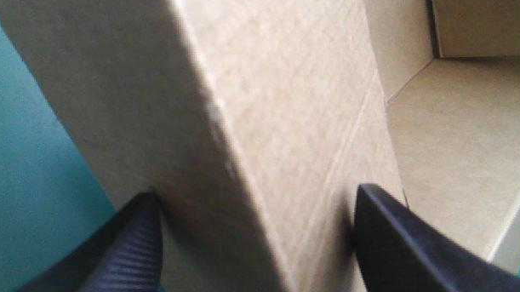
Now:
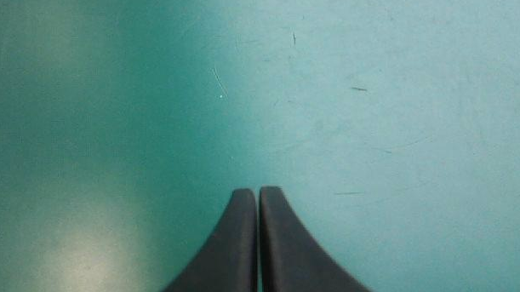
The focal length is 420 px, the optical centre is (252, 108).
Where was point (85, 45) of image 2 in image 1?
out of view
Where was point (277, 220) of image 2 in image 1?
on the gripper
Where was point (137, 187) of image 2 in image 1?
out of view
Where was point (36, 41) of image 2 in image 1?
out of view
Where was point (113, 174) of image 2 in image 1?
out of view
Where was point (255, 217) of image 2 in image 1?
on the gripper
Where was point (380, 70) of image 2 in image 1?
out of view
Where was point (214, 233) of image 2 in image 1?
on the gripper
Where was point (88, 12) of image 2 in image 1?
out of view
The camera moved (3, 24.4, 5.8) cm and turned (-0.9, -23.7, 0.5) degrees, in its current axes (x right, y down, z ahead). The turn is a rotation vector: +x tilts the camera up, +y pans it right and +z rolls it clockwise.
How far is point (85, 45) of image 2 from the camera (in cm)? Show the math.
In image 1: out of view, so can't triangulate
Estimated depth ~ 26.4 cm
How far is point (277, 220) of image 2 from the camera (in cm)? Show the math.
In image 1: it moves with the camera, so can't triangulate
Estimated depth ~ 9.6 cm
